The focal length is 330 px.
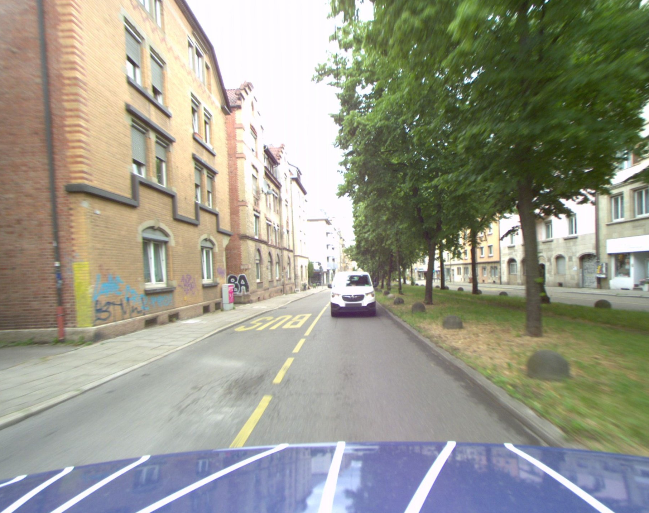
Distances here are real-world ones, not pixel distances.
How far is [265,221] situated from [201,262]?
1163 centimetres

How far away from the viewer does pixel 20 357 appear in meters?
7.96

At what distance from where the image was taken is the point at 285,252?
111 feet

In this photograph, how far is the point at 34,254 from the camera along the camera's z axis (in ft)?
28.6

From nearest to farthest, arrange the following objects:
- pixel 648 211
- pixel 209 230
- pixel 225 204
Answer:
pixel 209 230 → pixel 225 204 → pixel 648 211

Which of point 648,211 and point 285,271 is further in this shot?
point 285,271

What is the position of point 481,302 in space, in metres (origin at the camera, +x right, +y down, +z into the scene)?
(8.02, 2.34, 16.02)

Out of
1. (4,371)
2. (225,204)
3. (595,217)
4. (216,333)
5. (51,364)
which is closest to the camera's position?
(4,371)

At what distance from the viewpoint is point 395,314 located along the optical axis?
12753 millimetres

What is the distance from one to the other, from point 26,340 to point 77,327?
4.23ft

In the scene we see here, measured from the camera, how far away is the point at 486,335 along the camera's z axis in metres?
7.44

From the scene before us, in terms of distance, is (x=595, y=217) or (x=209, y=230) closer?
(x=209, y=230)

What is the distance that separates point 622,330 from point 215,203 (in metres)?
16.7

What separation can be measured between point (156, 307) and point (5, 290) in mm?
3703

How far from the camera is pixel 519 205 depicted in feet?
19.7

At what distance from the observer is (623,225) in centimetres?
2078

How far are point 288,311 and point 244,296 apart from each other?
17.7 feet

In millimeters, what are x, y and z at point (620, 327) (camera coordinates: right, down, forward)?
(7360, 1744, 7575)

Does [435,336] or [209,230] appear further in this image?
[209,230]

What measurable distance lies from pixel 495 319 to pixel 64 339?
38.7ft

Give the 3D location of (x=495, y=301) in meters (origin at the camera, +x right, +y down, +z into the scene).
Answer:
(8.38, 2.20, 15.39)

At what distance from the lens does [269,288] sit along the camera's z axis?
87.4 feet

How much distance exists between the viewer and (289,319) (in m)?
13.8
